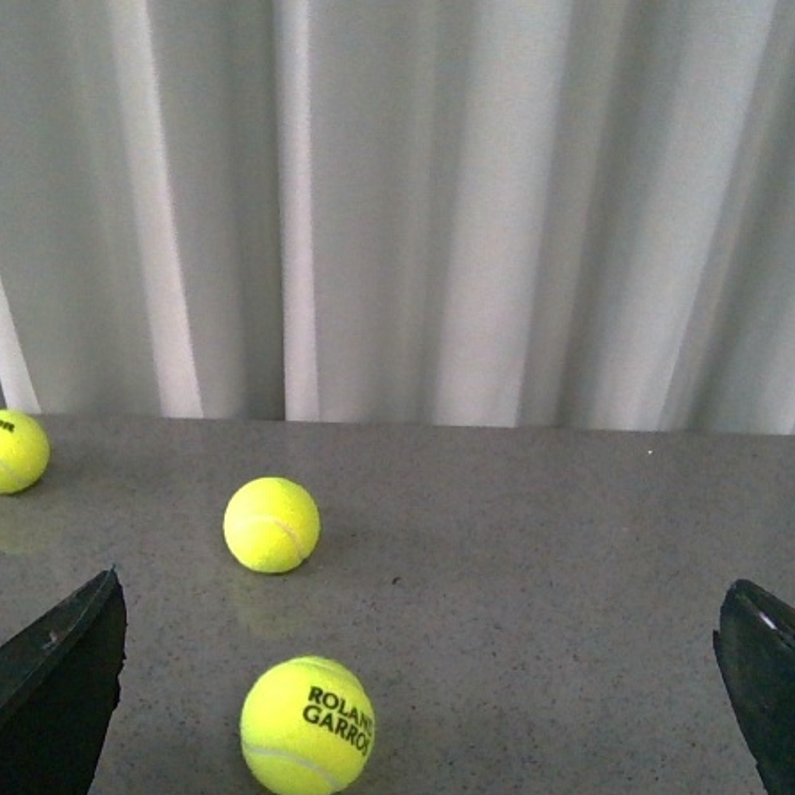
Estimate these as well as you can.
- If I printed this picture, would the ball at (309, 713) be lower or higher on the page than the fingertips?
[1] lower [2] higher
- 1
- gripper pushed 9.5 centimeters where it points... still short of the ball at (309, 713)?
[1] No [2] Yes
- 2
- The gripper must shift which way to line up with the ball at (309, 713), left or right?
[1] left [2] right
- 1
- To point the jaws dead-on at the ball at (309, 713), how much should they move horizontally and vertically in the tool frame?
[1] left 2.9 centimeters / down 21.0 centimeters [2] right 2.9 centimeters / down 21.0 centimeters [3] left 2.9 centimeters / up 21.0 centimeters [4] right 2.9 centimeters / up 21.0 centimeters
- 1
